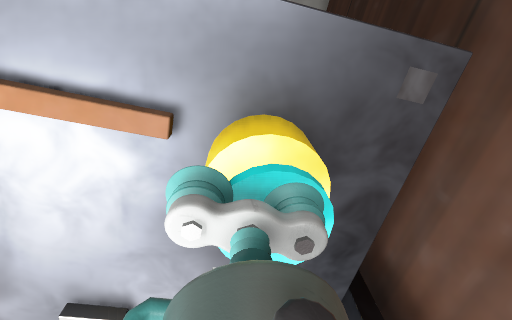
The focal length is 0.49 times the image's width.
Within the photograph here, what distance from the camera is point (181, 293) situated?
0.07 m

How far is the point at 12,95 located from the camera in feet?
0.63

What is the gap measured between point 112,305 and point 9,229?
13.9 centimetres

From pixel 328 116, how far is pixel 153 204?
185 millimetres

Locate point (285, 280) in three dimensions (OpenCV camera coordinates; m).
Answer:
(0.007, 0.028, 0.060)

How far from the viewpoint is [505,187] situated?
0.745 feet

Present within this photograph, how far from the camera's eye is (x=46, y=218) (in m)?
0.26

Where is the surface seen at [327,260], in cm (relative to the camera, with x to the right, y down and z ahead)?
(8.3, 11.6, 30.2)

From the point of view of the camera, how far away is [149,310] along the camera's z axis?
71 mm

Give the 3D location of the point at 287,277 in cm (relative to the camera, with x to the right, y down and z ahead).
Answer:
(0.7, 2.8, 6.1)

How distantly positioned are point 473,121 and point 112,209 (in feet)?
1.23

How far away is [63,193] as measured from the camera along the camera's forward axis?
0.24m

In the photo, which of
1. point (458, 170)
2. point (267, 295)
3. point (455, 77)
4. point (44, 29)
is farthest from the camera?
point (458, 170)

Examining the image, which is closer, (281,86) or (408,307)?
(281,86)

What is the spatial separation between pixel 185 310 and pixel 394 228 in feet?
1.18

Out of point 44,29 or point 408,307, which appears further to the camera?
point 408,307

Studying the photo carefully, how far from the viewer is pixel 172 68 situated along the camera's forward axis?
204 mm

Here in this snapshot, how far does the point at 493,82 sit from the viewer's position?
254 mm

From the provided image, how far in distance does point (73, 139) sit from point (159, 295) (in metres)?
0.20

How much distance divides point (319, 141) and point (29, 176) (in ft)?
0.87

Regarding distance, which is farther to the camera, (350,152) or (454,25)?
(454,25)

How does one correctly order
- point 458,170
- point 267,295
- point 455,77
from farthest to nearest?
1. point 458,170
2. point 455,77
3. point 267,295

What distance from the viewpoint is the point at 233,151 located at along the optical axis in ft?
0.60
